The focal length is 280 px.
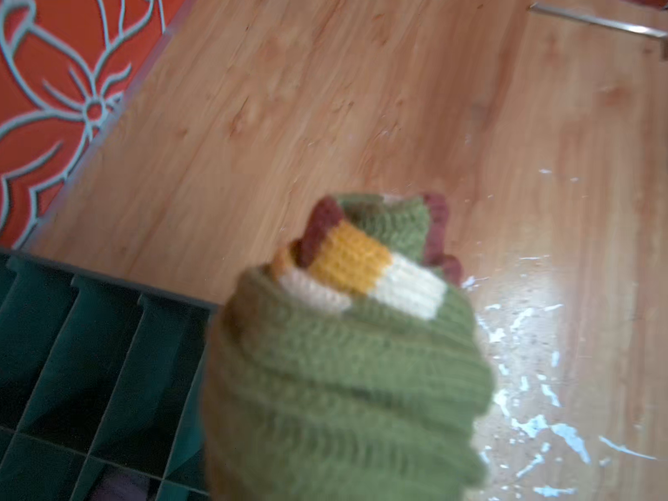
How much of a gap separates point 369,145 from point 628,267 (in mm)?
311

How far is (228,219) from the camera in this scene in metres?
0.33

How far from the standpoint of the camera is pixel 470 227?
31.1cm

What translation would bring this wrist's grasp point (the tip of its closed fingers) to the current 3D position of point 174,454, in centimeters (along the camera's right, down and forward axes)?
(-11.9, 9.1, 12.0)

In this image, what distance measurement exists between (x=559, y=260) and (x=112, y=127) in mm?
558

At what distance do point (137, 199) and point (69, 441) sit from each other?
228 millimetres

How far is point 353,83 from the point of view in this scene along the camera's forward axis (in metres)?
0.37

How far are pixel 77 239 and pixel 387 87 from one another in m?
0.41

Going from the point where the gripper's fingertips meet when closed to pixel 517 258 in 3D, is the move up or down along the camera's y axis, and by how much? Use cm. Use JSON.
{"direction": "up", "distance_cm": 4.0}

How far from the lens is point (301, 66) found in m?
0.38

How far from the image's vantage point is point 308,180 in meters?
0.34

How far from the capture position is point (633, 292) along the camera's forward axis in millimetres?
285

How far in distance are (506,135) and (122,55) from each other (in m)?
0.51

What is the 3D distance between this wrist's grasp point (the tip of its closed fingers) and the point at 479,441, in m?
0.24

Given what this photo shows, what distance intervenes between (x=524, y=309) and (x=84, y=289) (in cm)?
40.7

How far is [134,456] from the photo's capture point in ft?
0.74

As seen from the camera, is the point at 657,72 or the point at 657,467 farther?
the point at 657,72

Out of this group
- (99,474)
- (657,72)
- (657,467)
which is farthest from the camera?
(657,72)

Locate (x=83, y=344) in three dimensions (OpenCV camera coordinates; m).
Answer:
(-0.215, 0.075, 0.252)

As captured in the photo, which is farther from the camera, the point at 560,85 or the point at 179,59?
the point at 179,59

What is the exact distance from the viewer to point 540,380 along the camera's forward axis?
271mm

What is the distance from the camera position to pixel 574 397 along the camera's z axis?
266 millimetres

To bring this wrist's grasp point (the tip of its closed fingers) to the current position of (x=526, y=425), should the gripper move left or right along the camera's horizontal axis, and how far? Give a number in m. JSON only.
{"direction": "right", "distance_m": 0.179}

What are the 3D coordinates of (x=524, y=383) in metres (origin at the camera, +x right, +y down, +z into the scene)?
(0.186, 0.120, 0.271)

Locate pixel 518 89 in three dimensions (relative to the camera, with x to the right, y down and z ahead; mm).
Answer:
(240, -196, 351)

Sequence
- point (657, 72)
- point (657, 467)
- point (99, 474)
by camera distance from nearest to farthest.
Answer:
1. point (99, 474)
2. point (657, 467)
3. point (657, 72)
